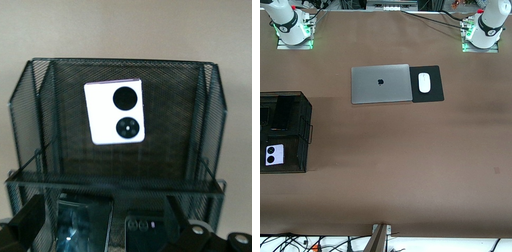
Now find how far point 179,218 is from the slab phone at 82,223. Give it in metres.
0.181
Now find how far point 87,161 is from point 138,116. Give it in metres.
0.166
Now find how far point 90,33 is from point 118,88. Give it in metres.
0.124
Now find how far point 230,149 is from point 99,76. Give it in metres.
0.265
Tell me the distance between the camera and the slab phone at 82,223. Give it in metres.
0.260
